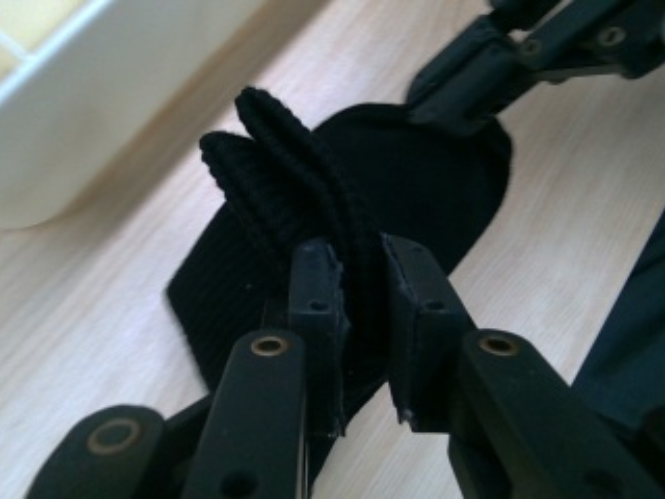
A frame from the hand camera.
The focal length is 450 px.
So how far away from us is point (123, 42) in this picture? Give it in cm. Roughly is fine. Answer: About 14 cm.
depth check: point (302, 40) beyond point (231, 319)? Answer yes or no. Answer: Yes.
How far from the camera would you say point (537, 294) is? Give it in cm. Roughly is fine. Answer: About 21 cm.
